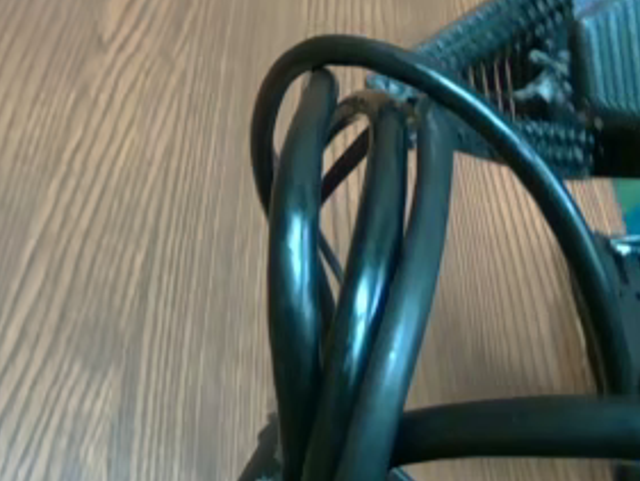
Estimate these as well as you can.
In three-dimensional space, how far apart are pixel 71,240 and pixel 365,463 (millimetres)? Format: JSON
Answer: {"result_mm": 429}
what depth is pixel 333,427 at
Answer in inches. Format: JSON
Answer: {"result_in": 3.1}
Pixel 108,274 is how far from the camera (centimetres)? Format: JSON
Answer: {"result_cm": 46.1}
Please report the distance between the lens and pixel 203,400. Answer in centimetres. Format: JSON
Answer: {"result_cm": 42.4}
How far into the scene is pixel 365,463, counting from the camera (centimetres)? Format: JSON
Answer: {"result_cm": 7.5}
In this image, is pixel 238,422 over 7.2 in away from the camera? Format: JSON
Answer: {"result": true}
